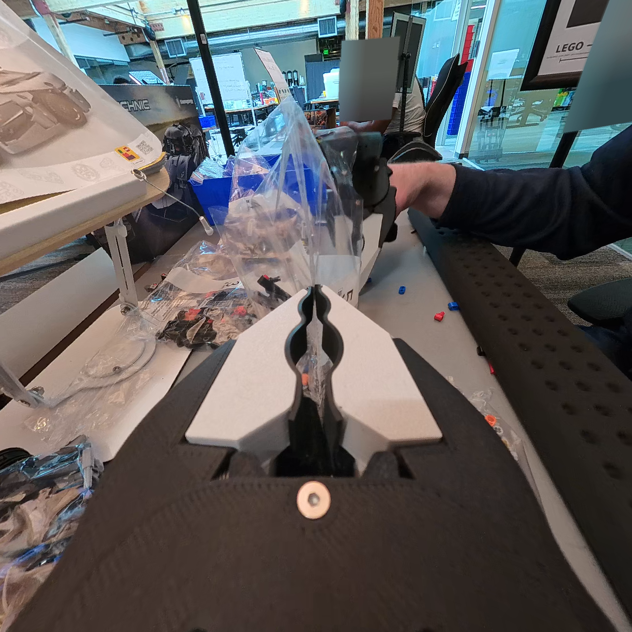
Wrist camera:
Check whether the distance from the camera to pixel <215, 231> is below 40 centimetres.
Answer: no
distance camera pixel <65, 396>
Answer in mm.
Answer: The distance from the camera to pixel <65, 396> is 271 millimetres.
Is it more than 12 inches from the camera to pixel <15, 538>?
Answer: no
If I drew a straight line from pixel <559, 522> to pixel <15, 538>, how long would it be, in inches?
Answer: Straight-line distance, pixel <559, 522> to pixel <15, 538>: 13.6 inches.
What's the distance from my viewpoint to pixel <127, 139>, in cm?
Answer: The range from the camera to pixel <127, 139> is 28.1 centimetres.
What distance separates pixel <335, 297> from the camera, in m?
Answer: The camera sees pixel <335, 297> at a depth of 0.119 metres.
